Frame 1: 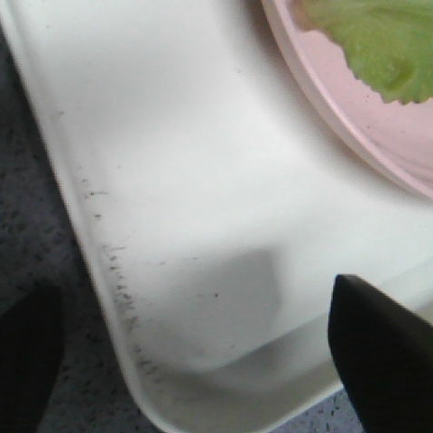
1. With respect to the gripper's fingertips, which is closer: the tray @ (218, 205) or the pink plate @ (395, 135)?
the tray
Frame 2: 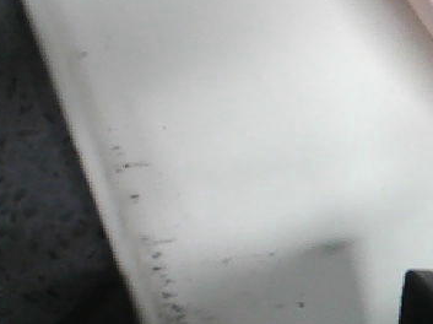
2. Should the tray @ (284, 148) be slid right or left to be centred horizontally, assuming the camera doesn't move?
left
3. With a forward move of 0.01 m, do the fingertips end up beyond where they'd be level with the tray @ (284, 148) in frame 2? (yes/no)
no
